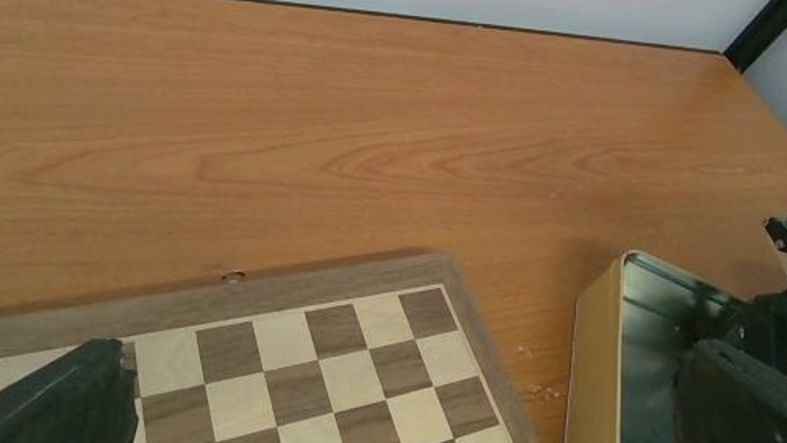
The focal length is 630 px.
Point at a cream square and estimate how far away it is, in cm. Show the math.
Location: (239, 400)
Edge pixels: (209, 413), (269, 400)
Apparent size = sqrt((269 - 209)**2 + (413 - 400)**2) = 61 px
Physical size ~ 3.0 cm
Distance from the camera = focal length * physical size / apparent size = 630 * 3.0 / 61 = 31.0 cm
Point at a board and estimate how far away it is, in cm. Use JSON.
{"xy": [328, 400], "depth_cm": 33.2}
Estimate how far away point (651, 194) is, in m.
0.583
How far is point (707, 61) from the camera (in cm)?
80.4
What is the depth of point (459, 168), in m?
0.519
